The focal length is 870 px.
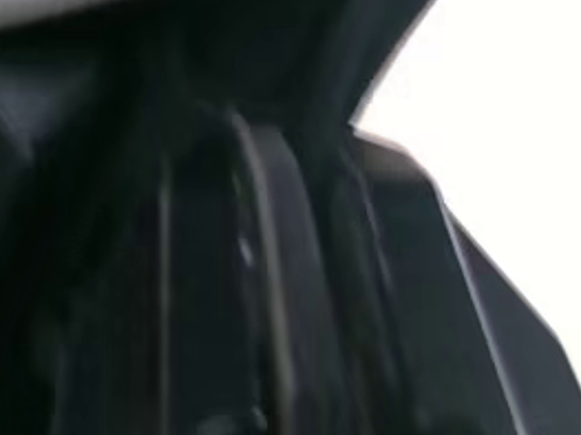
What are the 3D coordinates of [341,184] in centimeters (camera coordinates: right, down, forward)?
(0.4, -0.3, 7.3)

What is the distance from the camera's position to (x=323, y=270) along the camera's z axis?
2.76 inches

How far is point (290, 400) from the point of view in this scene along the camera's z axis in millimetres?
61

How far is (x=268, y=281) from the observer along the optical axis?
0.066 m

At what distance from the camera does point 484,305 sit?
0.067m

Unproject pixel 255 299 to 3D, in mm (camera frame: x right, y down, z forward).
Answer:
(-3, 6, 65)

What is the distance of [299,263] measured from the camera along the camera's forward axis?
0.219 feet

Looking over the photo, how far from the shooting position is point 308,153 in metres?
0.077

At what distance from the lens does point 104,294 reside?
6.6cm

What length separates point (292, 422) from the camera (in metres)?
0.061

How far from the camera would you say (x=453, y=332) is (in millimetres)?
65
